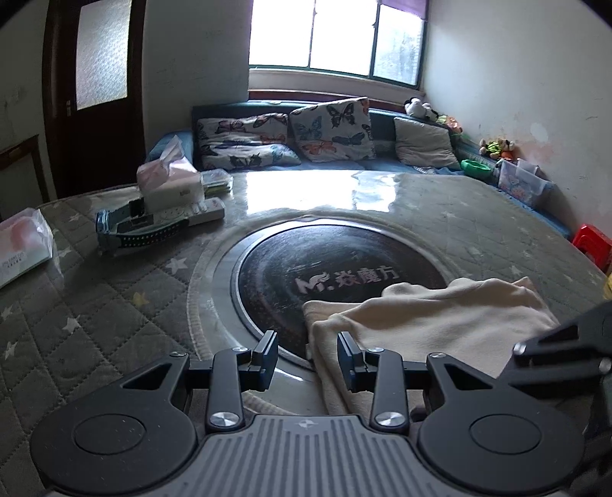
How much further from the camera does pixel (346, 287) appear to be than pixel (494, 355)?
(A) 0.044m
(B) 0.089m
B
Can you tell me which is farther away, pixel (131, 114) or pixel (532, 381)?
(A) pixel (131, 114)
(B) pixel (532, 381)
A
Between pixel (190, 328) and pixel (519, 246), which is further from where the shot was taken?
(A) pixel (190, 328)
(B) pixel (519, 246)
B
At what distance from the camera does pixel (424, 251) appear?
(A) 0.360m
(B) 0.540m
(C) 0.159m
(D) 0.239m
A
